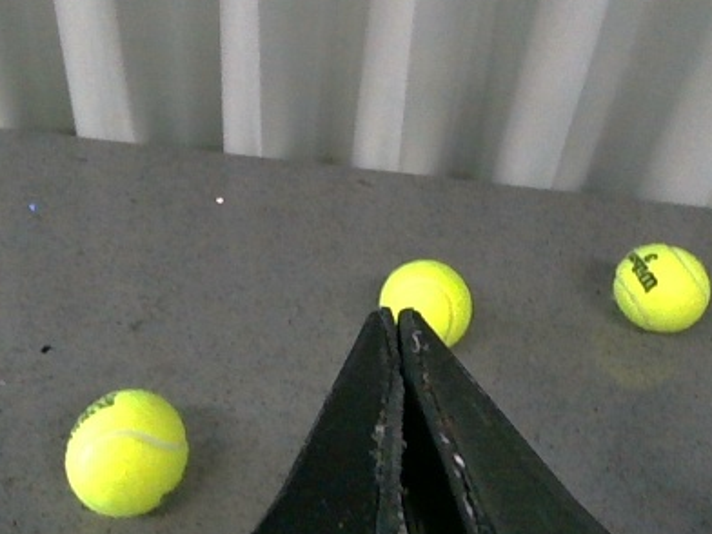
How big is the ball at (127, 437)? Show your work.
Actual size ≈ 6.7 cm
Edges: (127, 391), (127, 516)
Size in pixels = 516 - 391 = 125 px
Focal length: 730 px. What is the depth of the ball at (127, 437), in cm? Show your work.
Distance from the camera = focal length · actual size / size in pixels = 730 · 6.7 / 125 = 39.1 cm
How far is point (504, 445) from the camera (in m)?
0.073
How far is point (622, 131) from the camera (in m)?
0.716
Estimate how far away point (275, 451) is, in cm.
46.3
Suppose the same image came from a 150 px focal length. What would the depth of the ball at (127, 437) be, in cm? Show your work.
Distance from the camera = focal length · actual size / size in pixels = 150 · 6.7 / 125 = 8.0 cm
